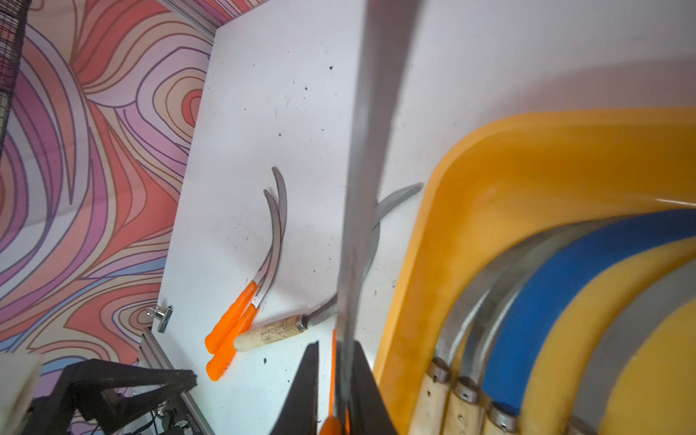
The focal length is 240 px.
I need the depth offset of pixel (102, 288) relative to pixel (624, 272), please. About 38.0cm.
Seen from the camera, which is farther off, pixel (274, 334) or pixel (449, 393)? Pixel (274, 334).
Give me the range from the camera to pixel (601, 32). I'd estimate 18.1cm.
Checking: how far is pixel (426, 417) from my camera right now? 19.3cm, roughly.
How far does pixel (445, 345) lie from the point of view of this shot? It's roughly 20.4cm from the lens.
